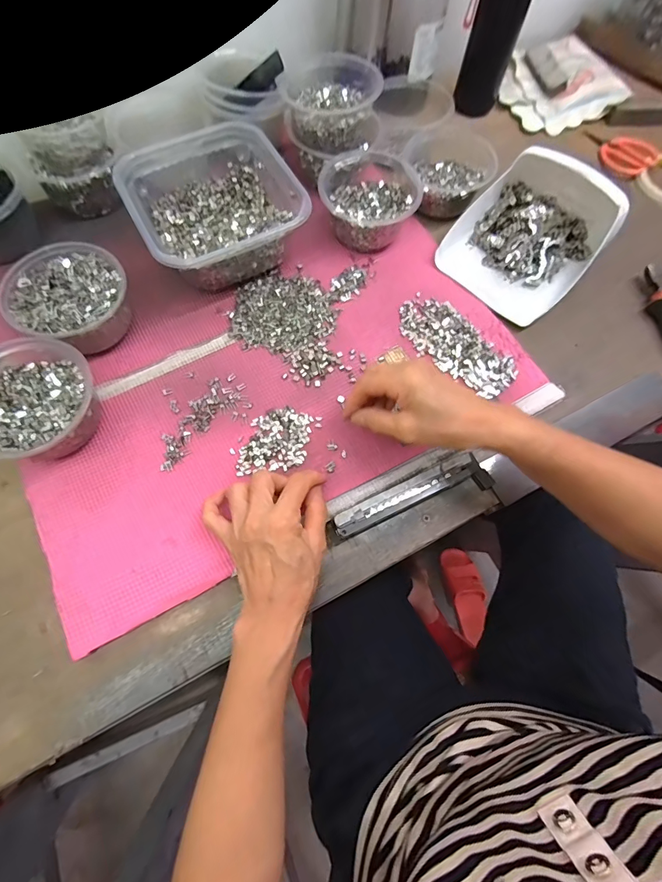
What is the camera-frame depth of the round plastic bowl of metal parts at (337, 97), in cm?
47.8
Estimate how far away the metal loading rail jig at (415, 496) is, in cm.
38.0
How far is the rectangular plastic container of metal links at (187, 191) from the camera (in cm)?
45.7
